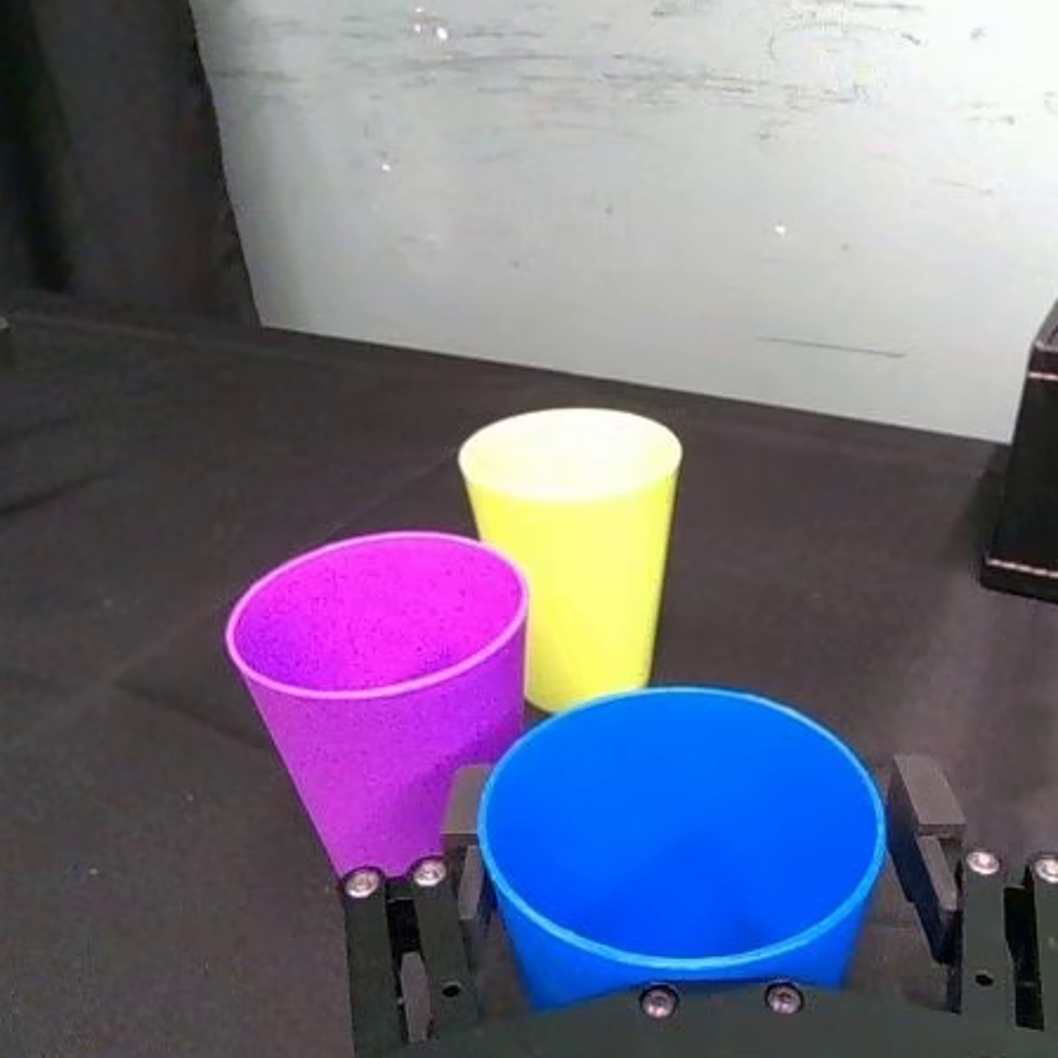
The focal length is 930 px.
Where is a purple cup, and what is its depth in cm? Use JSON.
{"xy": [379, 643], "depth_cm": 24.0}
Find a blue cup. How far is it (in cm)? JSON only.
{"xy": [678, 832], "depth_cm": 19.3}
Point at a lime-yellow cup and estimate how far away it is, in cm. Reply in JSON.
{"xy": [598, 565], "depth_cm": 25.4}
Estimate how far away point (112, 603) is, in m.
0.352
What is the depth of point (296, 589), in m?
0.219
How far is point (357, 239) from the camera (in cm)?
93.6
